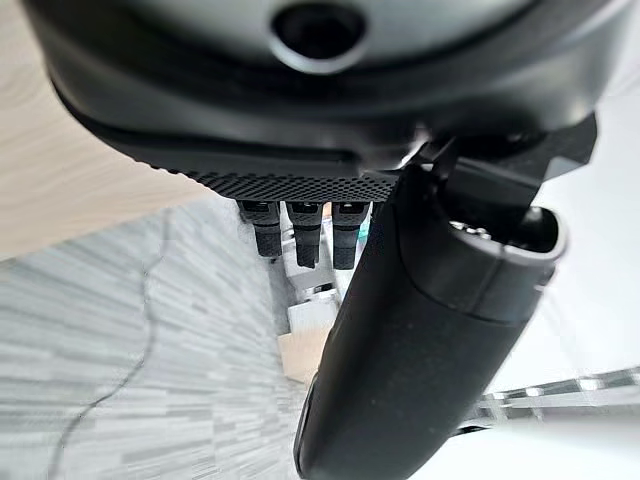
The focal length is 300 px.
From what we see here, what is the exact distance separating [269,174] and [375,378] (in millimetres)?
50

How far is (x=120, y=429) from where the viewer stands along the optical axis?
877 millimetres

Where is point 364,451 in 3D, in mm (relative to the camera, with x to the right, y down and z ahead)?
(7, 49, 74)

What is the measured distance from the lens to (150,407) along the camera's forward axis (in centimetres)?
100.0

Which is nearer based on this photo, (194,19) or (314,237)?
(194,19)

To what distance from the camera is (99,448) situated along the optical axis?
79.9 cm

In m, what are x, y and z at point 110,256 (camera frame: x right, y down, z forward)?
(-0.757, 0.013, 1.022)

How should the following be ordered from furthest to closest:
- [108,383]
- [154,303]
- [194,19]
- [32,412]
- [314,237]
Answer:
[154,303]
[108,383]
[32,412]
[314,237]
[194,19]

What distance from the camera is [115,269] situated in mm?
1032

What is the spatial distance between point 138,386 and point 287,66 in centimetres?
122.0

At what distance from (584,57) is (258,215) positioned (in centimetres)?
12.2

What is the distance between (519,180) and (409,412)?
5.1cm

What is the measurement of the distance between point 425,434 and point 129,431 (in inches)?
45.65

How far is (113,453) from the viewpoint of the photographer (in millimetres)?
832

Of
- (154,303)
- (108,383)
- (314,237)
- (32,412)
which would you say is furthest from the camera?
(154,303)

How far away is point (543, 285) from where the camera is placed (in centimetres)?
5.2

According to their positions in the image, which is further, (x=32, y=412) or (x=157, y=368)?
(x=157, y=368)

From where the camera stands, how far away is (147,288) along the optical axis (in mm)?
1149

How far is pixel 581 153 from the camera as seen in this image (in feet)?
0.163

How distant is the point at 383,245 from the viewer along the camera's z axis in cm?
6.0

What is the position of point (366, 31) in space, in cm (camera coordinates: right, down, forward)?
(0.4, -3.0, 4.1)

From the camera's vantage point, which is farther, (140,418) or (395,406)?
(140,418)

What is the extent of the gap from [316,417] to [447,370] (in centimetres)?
3.8
